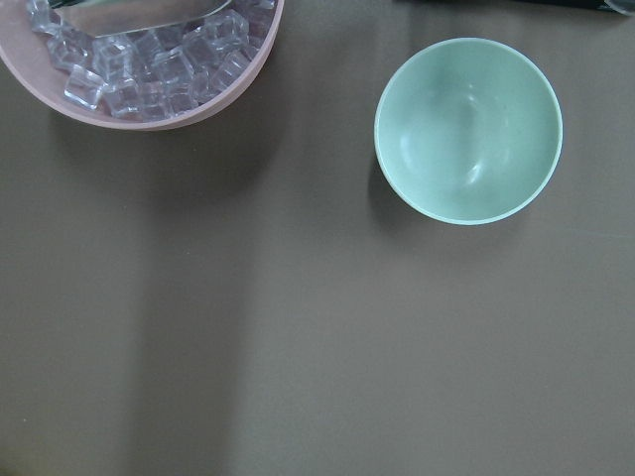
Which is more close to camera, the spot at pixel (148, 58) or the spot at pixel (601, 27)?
The spot at pixel (148, 58)
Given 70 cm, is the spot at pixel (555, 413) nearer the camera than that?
Yep
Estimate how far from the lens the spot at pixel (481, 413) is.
39.0 cm
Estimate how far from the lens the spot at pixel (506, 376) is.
39.0 cm
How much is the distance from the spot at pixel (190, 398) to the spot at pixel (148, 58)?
27.3 cm
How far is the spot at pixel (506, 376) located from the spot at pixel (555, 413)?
5.2 cm
